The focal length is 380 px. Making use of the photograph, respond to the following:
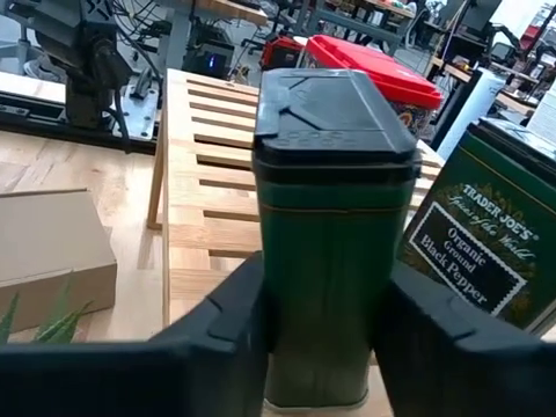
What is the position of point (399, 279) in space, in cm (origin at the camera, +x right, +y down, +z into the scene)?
(2.7, 1.6, 8.3)

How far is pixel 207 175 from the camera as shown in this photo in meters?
0.206

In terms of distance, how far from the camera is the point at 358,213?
0.071 m

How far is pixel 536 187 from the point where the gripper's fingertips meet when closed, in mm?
71

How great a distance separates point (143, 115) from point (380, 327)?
56.3 cm

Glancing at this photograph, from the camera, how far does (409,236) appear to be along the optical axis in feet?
0.514

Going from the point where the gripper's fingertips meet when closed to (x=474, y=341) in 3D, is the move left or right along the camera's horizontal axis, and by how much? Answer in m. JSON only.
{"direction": "right", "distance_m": 0.020}

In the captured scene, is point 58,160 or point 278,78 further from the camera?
point 58,160

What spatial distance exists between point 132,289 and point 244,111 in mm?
188

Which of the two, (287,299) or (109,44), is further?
(109,44)

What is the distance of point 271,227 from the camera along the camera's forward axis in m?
0.073

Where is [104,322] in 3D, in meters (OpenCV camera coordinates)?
(-0.141, 0.093, 0.305)

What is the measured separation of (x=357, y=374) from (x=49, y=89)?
26.27 inches

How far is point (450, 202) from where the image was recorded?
0.451 ft

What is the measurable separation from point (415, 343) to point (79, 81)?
1.652 feet

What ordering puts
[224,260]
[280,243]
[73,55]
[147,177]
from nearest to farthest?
[280,243]
[224,260]
[73,55]
[147,177]

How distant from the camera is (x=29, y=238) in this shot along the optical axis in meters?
0.286

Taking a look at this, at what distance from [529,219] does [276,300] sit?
84 millimetres

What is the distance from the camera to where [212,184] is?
0.667ft

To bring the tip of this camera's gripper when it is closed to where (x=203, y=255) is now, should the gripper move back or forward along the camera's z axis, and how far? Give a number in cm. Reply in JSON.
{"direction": "forward", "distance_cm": 4.5}

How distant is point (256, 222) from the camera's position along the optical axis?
183 millimetres

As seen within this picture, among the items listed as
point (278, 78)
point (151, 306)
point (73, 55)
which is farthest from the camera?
point (73, 55)

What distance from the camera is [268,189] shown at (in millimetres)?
69

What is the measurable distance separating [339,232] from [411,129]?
0.340 feet

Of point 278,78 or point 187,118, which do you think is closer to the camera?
point 278,78

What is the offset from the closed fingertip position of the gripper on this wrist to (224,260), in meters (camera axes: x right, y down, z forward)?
(-0.034, 0.003, 0.047)

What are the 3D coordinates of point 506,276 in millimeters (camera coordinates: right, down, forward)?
(74, 22, 119)
